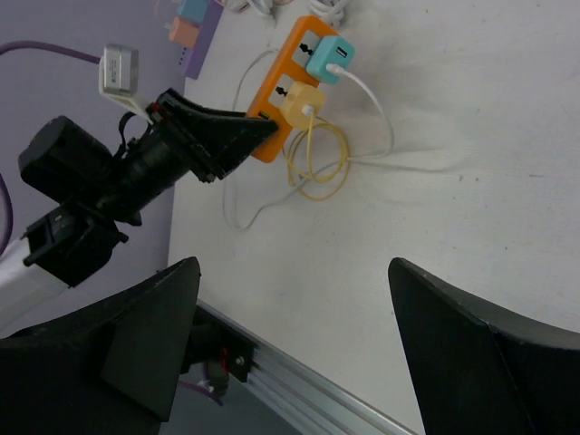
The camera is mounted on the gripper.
lens-to-strip at (265, 150) distance ... 40.4 centimeters
spatial distance pixel (556, 31) to the strip at (265, 150) ... 28.5 centimeters
depth at pixel (381, 115) ... 39.6 centimeters
measured depth of pixel (69, 239) ... 35.9 centimeters
pixel (281, 244) observed depth ... 53.3 centimeters
which farther pixel (26, 351) or pixel (24, 32) ... pixel (24, 32)
camera depth of pixel (552, 302) ... 28.7 centimeters
pixel (556, 31) z-depth ... 29.0 centimeters
